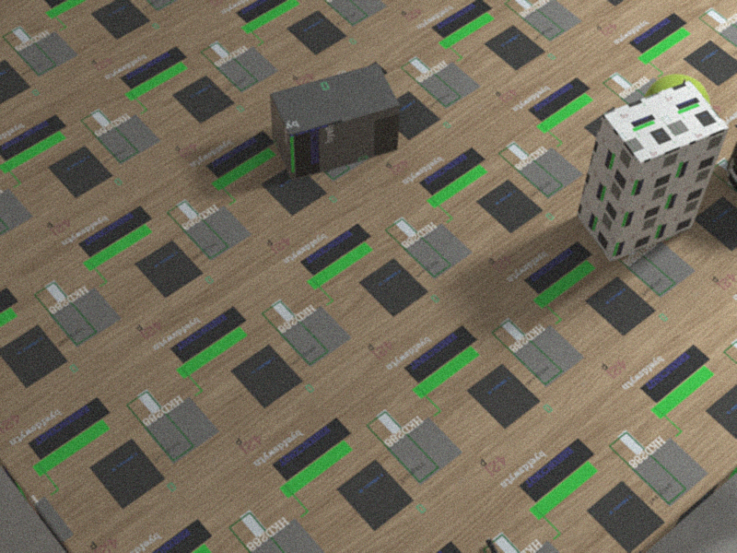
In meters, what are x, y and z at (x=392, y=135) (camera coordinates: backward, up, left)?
(-1.415, 0.148, -0.026)

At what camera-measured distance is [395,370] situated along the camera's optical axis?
128.7 centimetres

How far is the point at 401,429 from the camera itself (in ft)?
4.106

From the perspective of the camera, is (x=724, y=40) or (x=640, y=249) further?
(x=724, y=40)

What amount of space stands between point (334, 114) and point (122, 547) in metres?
0.481

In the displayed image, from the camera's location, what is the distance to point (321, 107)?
1373 millimetres

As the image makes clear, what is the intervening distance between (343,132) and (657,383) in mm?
404

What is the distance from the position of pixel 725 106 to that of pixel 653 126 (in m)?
0.268

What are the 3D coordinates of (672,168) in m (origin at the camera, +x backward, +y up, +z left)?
(-1.267, 0.102, -0.288)

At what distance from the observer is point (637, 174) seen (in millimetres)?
1244

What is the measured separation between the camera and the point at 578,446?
1.246m

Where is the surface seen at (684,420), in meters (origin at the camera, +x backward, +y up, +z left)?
(-1.264, -0.136, -0.298)

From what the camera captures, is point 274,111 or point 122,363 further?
point 274,111

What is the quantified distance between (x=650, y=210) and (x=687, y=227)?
3.42 inches

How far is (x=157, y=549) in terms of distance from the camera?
1180mm

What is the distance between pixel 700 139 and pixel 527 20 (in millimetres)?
369

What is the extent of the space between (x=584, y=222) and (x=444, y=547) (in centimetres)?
38.8

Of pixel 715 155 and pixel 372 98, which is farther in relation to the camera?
pixel 372 98

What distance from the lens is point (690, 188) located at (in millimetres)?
1317

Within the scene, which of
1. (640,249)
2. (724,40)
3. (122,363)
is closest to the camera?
(122,363)

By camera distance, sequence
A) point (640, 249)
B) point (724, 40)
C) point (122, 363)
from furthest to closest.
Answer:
point (724, 40), point (640, 249), point (122, 363)

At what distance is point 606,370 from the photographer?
1292 millimetres

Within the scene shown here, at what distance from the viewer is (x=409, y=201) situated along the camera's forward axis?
1401mm
